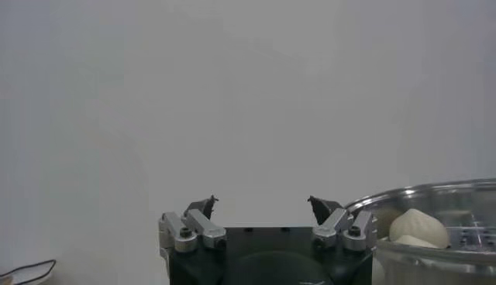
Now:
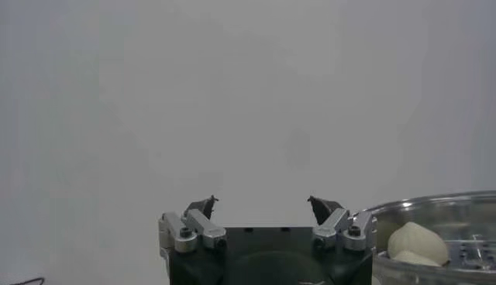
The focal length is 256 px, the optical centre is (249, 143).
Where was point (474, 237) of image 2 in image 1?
[475, 224]
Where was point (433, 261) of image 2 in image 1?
[434, 245]
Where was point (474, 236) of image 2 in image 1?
[475, 223]
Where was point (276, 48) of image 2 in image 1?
[280, 35]
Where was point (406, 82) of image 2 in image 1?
[412, 70]
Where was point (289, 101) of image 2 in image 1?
[293, 90]
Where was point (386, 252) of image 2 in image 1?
[387, 237]
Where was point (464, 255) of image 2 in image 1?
[465, 241]
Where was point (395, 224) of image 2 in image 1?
[397, 210]
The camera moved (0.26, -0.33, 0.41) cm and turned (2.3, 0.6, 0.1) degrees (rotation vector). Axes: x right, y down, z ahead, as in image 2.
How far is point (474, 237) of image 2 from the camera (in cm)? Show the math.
Same point in image 1: (475, 224)
Lens distortion: small
Corrected for the turn = (475, 224) rotated by (-2.3, -0.6, -0.1) degrees = (473, 234)
Parallax in y = 234 - 237 = -3 px, too small to triangulate
Estimated depth: about 37.3 cm
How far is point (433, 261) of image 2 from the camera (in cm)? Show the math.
Same point in image 1: (434, 245)
Lens distortion: small
Corrected for the turn = (434, 245) rotated by (-2.3, -0.6, -0.1) degrees = (433, 256)
Parallax in y = 256 - 261 = -5 px, too small to triangulate
Estimated depth: about 33.5 cm
